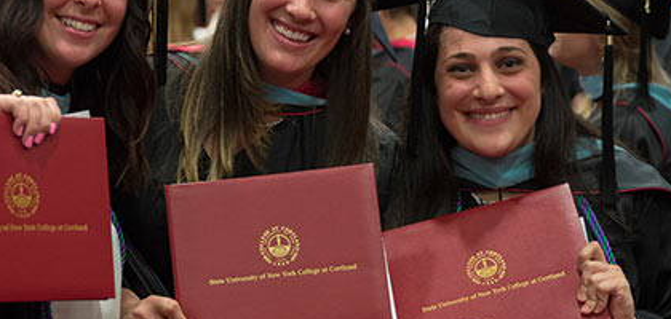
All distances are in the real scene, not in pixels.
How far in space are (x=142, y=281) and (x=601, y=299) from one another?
1087 mm

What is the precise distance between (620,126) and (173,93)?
5.02 ft

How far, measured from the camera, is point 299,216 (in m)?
2.39

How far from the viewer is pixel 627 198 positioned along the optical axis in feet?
9.28

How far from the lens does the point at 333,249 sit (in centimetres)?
238

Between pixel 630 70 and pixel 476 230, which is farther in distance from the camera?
pixel 630 70

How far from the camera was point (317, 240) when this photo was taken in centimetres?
238

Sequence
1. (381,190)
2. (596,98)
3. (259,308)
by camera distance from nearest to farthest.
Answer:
(259,308) → (381,190) → (596,98)

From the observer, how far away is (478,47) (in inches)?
106

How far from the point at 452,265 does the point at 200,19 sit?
2.50 m

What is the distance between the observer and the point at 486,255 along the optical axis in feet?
8.17

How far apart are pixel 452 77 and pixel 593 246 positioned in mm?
562

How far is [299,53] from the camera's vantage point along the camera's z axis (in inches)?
106

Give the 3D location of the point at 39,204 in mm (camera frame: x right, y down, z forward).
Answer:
(-602, 93, 2139)

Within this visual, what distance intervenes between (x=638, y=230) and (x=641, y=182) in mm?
126

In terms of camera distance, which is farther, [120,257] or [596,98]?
[596,98]

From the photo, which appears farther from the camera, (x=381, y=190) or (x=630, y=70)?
(x=630, y=70)

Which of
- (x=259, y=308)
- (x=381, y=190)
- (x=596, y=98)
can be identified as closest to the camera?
(x=259, y=308)

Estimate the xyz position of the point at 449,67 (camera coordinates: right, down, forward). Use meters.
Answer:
(0.29, -0.24, 2.73)

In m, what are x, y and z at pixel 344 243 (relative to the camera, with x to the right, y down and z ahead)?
(0.02, 0.19, 2.39)

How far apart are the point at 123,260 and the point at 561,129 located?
3.81ft

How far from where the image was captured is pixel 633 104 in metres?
3.58

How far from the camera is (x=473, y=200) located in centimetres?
277
